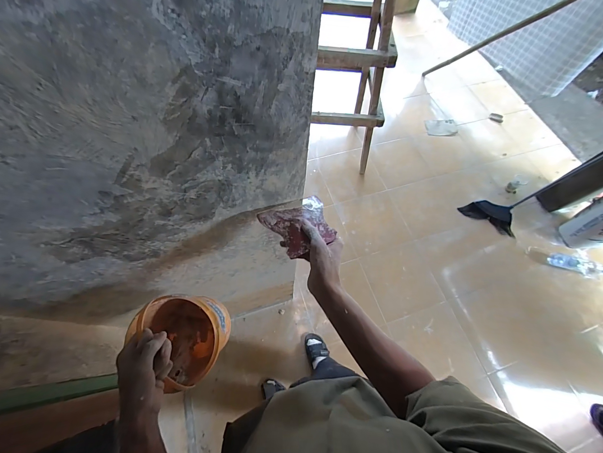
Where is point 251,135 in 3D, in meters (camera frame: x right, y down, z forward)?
(-0.061, -0.110, 0.317)

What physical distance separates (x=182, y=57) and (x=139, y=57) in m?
0.03

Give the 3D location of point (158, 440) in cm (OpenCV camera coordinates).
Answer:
(-20.1, 30.1, 36.7)

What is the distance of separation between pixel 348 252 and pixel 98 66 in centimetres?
151.2

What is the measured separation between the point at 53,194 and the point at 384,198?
5.358 feet

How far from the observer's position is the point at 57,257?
0.41 meters

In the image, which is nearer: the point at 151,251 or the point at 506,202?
the point at 151,251

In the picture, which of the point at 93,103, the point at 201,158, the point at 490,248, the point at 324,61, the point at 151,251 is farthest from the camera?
the point at 490,248

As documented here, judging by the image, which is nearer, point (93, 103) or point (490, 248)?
point (93, 103)

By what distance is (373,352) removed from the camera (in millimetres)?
389

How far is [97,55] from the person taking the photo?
20.0cm

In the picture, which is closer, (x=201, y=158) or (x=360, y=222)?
(x=201, y=158)

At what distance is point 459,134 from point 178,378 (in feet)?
7.26

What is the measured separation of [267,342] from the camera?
1.40 metres

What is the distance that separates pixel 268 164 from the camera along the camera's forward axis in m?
0.37

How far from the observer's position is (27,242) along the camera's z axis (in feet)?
1.18

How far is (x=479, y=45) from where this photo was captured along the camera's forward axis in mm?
1674

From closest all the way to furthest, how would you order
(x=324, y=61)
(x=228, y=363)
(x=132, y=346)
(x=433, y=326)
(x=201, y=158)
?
(x=201, y=158) → (x=132, y=346) → (x=324, y=61) → (x=228, y=363) → (x=433, y=326)

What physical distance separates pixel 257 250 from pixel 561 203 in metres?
2.04

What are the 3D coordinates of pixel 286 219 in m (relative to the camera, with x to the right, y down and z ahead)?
(-0.025, -0.012, 0.455)

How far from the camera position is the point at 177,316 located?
0.60m

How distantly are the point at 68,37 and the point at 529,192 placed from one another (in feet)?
7.07

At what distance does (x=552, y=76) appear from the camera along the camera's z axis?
1459 millimetres
